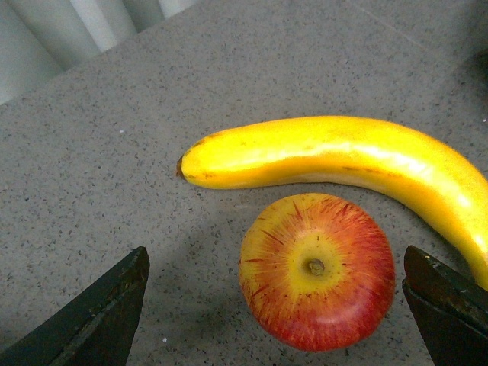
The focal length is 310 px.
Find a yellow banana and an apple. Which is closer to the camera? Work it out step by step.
Yellow banana: at (383, 156), depth ≈ 16.7 cm
Apple: at (317, 267), depth ≈ 11.8 cm
Compare the depths: 11.8 < 16.7
Closer to the camera: apple
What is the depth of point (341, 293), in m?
0.113
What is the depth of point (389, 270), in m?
0.117
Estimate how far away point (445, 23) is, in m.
0.258
